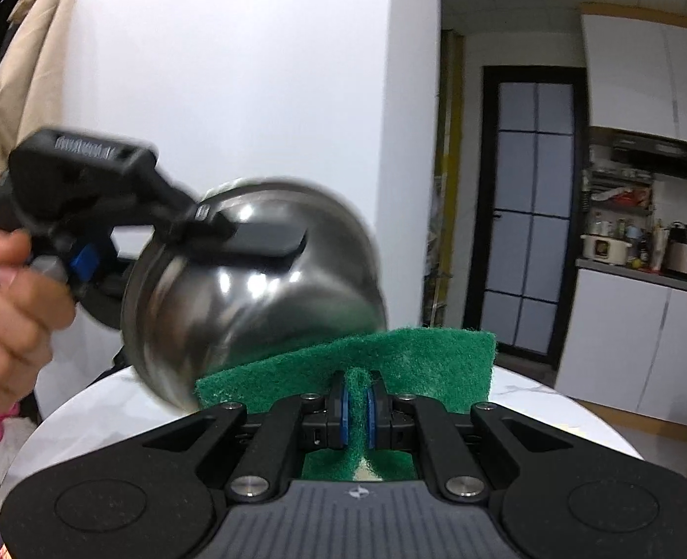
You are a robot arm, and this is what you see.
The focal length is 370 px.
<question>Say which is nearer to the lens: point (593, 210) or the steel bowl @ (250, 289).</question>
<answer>The steel bowl @ (250, 289)</answer>
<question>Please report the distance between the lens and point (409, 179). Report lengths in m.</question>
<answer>0.83 metres</answer>
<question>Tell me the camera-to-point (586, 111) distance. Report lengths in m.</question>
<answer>1.69 metres</answer>
